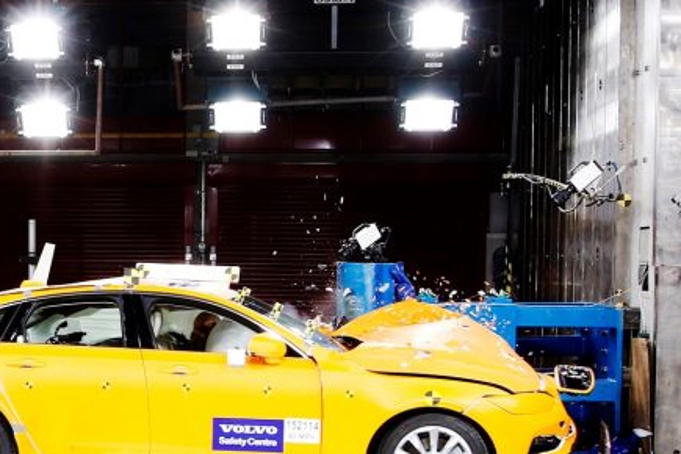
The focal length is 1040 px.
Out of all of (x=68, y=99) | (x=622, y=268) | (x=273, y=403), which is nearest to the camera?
(x=273, y=403)

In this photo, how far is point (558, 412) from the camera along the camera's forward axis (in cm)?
719

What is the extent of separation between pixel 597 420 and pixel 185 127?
805 cm

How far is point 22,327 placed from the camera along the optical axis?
7.14 m

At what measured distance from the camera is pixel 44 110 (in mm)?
12927

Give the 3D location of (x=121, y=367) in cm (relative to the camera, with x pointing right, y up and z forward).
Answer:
(-148, -95, 691)

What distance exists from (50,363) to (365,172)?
8.21 m

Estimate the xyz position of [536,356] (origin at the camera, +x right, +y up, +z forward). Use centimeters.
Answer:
(175, -116, 934)

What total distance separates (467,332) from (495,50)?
6122mm

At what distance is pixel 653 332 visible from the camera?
836cm

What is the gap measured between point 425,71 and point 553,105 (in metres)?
1.58

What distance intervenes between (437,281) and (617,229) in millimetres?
5776

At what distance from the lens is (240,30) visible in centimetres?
1175

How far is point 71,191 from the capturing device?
592 inches

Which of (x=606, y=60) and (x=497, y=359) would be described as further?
(x=606, y=60)

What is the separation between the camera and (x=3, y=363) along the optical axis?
6976 mm

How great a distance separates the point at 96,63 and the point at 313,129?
3153 mm

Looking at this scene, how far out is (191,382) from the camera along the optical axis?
6849mm

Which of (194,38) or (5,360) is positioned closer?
(5,360)

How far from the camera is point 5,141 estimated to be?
14.8 m

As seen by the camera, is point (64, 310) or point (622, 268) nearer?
point (64, 310)

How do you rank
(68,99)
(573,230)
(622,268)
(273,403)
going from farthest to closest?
(68,99) > (573,230) > (622,268) > (273,403)

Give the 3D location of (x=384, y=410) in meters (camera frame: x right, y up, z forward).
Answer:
(0.29, -1.22, 6.85)
